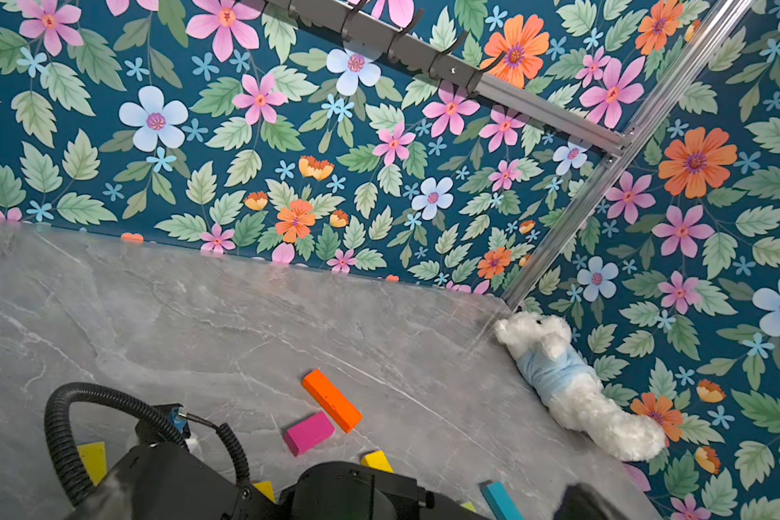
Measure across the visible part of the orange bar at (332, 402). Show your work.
Physical size ≈ 9.0 cm
Edges: (307, 375), (355, 426)
Size in pixels = √((355 - 307)² + (426 - 375)²) = 70 px
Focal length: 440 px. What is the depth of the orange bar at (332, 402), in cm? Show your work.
Distance = focal length × physical size / size in pixels = 440 × 9.0 / 70 = 56.6 cm
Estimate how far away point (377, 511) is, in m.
0.218
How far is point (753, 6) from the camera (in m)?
0.730
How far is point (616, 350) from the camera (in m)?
0.869
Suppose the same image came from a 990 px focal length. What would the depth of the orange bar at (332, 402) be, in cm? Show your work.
Distance = focal length × physical size / size in pixels = 990 × 9.0 / 70 = 127.3 cm
